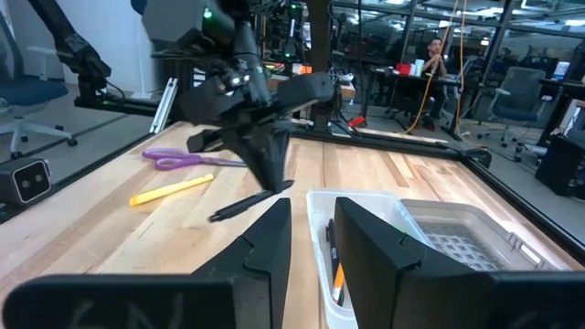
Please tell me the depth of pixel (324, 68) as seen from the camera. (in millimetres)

Approximately 637 mm

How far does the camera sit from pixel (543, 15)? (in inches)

Approximately 142.7 in

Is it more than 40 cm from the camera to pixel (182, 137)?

Yes

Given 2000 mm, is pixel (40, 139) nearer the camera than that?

No

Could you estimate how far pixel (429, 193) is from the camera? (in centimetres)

Approximately 55.1 cm

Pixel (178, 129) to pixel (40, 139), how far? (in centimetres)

Approximately 263.9 cm

